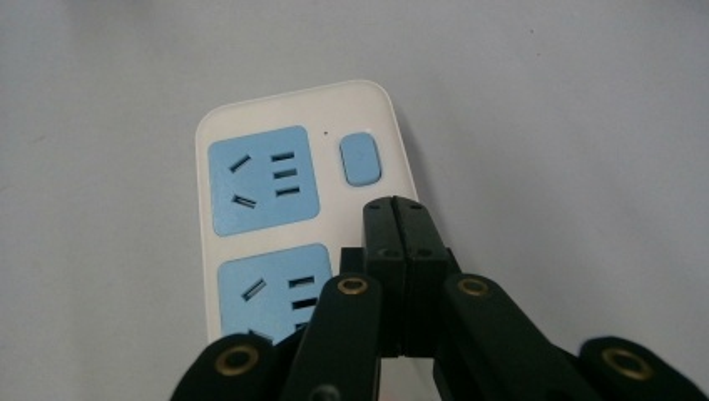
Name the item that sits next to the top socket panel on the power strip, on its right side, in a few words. a light blue switch
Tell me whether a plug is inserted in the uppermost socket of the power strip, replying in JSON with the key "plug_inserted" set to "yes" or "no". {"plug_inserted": "no"}
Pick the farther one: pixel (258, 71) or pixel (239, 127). Pixel (258, 71)
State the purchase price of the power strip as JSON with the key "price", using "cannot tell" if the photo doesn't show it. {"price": "cannot tell"}
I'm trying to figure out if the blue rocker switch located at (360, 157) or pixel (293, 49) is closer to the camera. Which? The blue rocker switch located at (360, 157)
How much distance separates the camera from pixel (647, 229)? ~135mm
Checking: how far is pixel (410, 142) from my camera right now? ~152mm
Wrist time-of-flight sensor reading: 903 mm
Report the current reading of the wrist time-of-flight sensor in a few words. 903 mm
